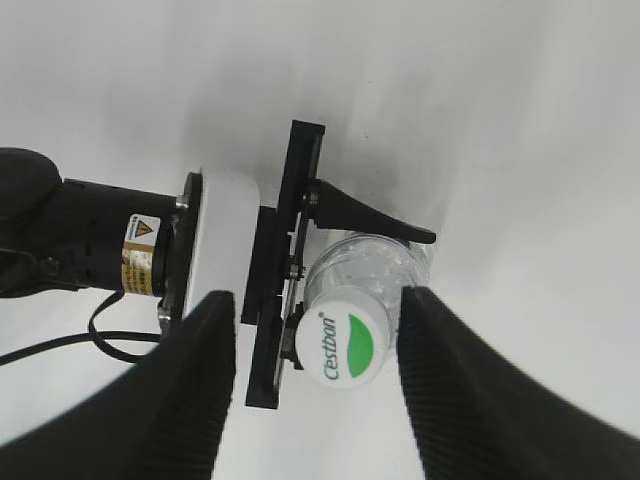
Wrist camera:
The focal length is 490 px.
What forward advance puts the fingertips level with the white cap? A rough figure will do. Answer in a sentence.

The gripper's remaining advance to be level with the white cap is 28mm.

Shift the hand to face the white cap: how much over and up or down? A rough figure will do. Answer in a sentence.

Lining up the fingers on the white cap means moving them 9mm to the right and 26mm down.

